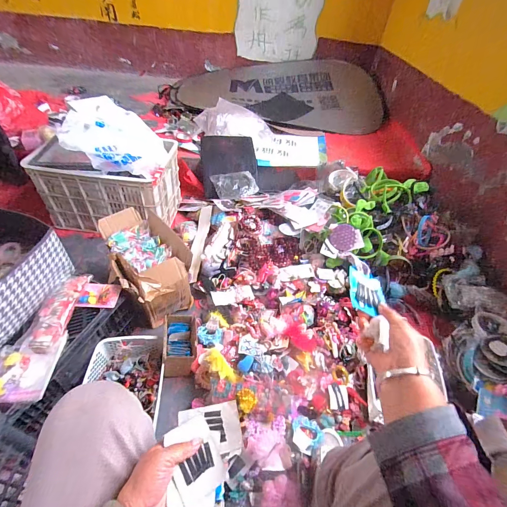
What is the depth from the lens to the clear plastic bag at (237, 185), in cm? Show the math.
Opposite edges: (214, 189), (257, 184)
Physical size parallel to the image plane: about 20.9 cm
Size in the image = sqrt((257 - 214)^2 + (189 - 184)^2) = 43 px
Focal length: about 290 px
Distance = focal length * physical size / size in the image = 290 * 20.9 / 43 = 141.0 cm
